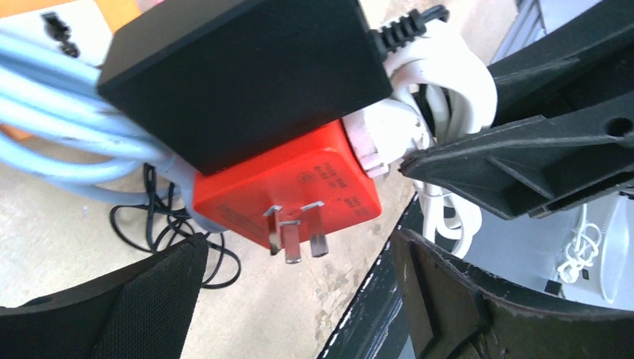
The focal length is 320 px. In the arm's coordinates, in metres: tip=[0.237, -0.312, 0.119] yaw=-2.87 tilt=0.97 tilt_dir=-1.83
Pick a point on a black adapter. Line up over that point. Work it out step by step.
Black adapter: pixel (232, 72)
Spot straight below the gripper: (221, 208)
Error right in the image ≈ -0.051 m (as if seen from straight overhead; perspective puts the point's pixel right of the landing spot)
Error up in the image ≈ 0.056 m
Image right, in the arm's axes = (cos(yaw), sin(yaw)) = (cos(-2.87), sin(-2.87)) = (-0.963, -0.268)
Image up, in the arm's axes = (-sin(yaw), cos(yaw)) = (0.268, -0.963)
Move = error right × image right + error up × image up = -0.051 × (-0.963, -0.268) + 0.056 × (0.268, -0.963) = (0.064, -0.040) m
New position = tip + move = (0.237, -0.312) + (0.064, -0.040) = (0.301, -0.352) m
Length of the move = √(0.064² + (-0.040)²) = 0.075 m
Lined up already (within 0.02 m)? 0.075 ≥ 0.02, so no
